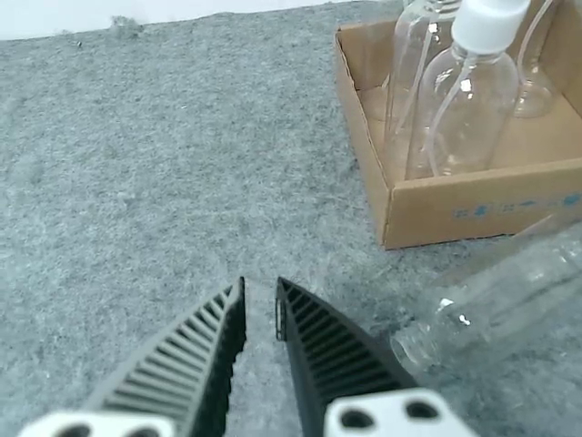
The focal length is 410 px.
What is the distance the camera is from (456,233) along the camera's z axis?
22.8cm

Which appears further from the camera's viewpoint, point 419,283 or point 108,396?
point 419,283

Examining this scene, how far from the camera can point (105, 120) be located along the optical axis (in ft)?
1.104

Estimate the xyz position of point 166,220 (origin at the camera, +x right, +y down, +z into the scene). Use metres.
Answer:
(-0.082, -0.002, 0.271)

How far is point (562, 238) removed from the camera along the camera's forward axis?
197 mm

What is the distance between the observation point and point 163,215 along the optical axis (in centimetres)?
27.4

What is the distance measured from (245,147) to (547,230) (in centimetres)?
19.7

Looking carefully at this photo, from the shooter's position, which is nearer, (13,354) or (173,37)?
(13,354)

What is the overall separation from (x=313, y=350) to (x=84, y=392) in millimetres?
172

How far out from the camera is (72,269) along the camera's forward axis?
0.259 meters

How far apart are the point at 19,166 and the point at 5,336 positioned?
0.473ft

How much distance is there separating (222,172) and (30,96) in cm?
21.5

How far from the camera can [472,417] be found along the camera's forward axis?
0.554 ft

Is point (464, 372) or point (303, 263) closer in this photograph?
point (464, 372)

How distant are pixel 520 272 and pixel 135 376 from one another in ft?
0.571

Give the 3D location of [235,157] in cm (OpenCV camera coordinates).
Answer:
(-4.0, -4.7, 29.6)

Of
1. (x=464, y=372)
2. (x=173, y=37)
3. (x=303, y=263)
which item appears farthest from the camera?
(x=173, y=37)

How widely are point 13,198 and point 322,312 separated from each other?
288 millimetres

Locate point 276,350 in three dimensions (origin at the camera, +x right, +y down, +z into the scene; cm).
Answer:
(-0.7, 6.6, 21.3)

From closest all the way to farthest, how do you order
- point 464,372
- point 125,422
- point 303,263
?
point 125,422 < point 464,372 < point 303,263

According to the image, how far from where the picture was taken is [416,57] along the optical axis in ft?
0.738

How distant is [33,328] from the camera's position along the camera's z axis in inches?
9.44

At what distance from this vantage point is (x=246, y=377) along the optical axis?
0.207 m
